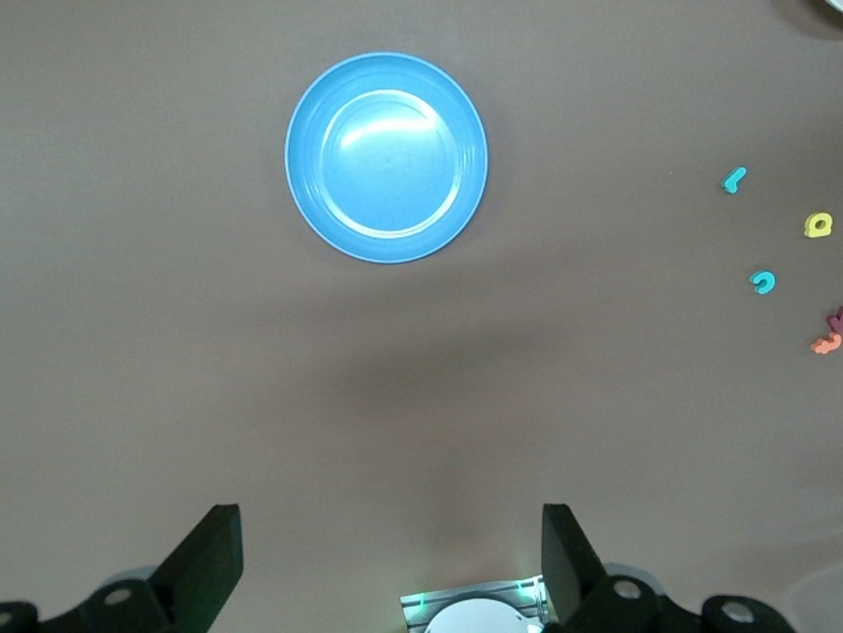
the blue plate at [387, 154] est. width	0.196 m
